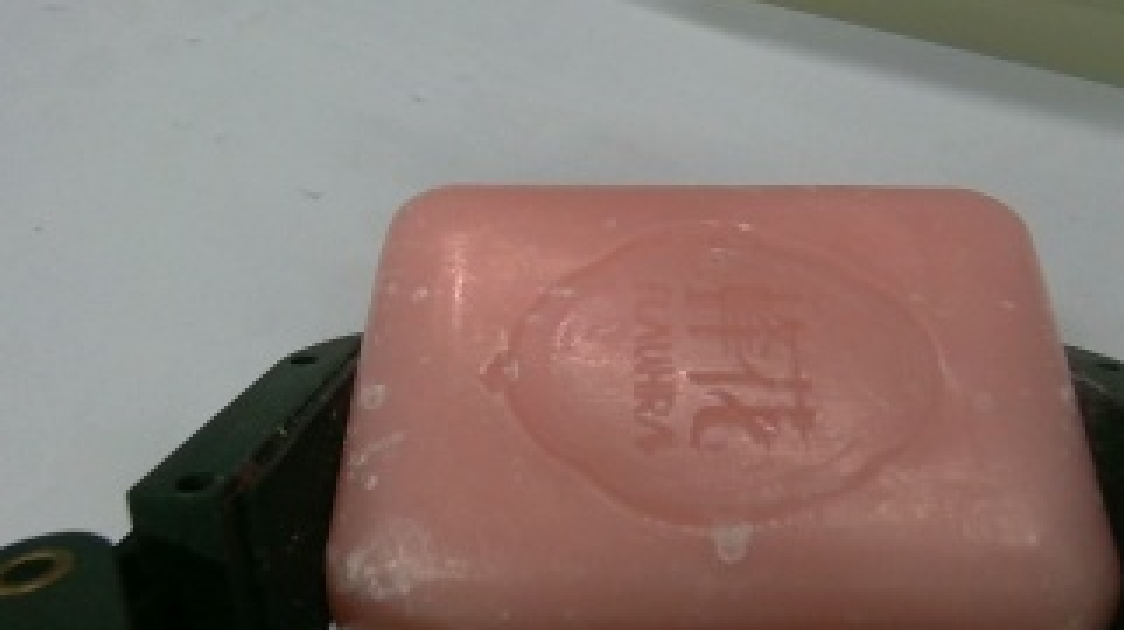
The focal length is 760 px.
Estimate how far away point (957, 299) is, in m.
0.078
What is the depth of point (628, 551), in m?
0.067
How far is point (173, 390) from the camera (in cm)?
11.8
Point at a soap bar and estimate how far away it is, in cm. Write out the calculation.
Position in the image: (719, 446)
Edges: (351, 423), (1080, 423)
Apparent size = 1080 - 351 = 729 px
True size ≈ 7.1 cm
Distance from the camera = focal length * true size / apparent size = 760 * 7.1 / 729 = 7.4 cm
